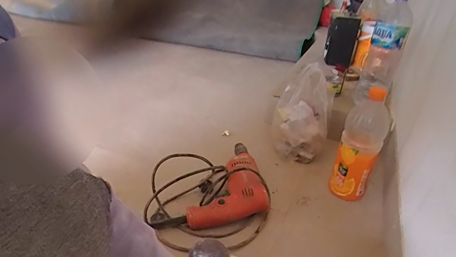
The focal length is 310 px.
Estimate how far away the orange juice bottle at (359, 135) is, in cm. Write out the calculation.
Edge pixels: (382, 86), (338, 197)
Real size ≈ 25.9 cm
Size in pixels = √((382 - 338)² + (197 - 86)²) = 119 px
Depth = focal length · real size / size in pixels = 310 · 25.9 / 119 = 67.5 cm
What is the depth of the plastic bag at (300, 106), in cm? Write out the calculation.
Edge pixels: (316, 62), (296, 161)
Real size ≈ 27.0 cm
Size in pixels = √((316 - 296)² + (161 - 62)²) = 101 px
Depth = focal length · real size / size in pixels = 310 · 27.0 / 101 = 82.9 cm
